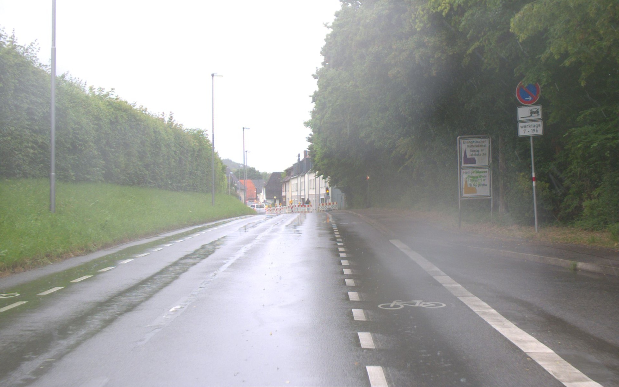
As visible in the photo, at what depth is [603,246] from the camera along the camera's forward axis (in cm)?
2115

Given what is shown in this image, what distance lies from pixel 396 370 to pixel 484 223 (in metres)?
21.8

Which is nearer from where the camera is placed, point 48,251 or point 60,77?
point 48,251

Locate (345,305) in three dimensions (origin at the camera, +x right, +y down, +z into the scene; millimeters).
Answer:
(457, 1393, 13317)

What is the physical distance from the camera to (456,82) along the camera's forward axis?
1184 inches

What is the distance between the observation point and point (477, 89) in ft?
94.2

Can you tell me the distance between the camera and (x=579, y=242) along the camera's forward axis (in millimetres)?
22354

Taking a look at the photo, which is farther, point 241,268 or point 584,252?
point 584,252

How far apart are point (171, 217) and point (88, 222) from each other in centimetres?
1126

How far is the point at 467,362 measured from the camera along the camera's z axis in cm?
918

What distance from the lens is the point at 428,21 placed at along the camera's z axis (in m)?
24.7

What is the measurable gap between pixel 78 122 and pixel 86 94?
67.4 inches

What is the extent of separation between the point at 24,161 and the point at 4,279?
1297 cm

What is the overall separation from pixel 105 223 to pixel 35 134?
4149 millimetres

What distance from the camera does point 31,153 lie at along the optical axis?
2851cm

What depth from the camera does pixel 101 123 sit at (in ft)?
125

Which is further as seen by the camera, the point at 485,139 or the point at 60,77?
the point at 60,77

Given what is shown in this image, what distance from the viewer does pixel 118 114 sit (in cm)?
4234

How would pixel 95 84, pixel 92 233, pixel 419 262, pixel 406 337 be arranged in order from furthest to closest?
pixel 95 84 → pixel 92 233 → pixel 419 262 → pixel 406 337

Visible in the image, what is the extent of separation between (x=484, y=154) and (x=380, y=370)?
67.6 feet

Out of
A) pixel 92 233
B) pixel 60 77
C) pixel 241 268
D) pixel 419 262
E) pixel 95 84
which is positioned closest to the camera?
pixel 241 268

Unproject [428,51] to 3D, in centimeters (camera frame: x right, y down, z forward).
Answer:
(276, -312, 2510)

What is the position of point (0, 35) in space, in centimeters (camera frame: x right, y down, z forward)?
(-731, -363, 2630)
